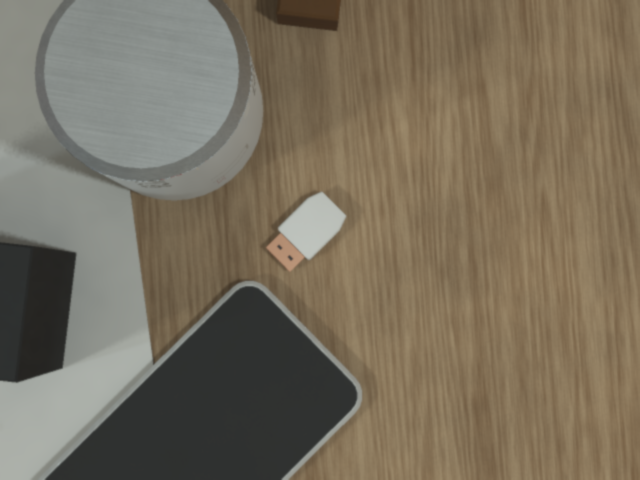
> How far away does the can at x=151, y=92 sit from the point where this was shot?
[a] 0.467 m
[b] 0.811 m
a
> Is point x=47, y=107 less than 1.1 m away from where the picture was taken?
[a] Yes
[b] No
a
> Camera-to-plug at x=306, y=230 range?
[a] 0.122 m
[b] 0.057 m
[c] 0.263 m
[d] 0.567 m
d
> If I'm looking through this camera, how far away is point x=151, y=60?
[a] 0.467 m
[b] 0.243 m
a
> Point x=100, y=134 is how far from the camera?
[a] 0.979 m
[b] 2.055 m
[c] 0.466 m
c
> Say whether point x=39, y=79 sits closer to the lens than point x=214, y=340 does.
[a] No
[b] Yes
b
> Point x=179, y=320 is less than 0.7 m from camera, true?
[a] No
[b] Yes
b
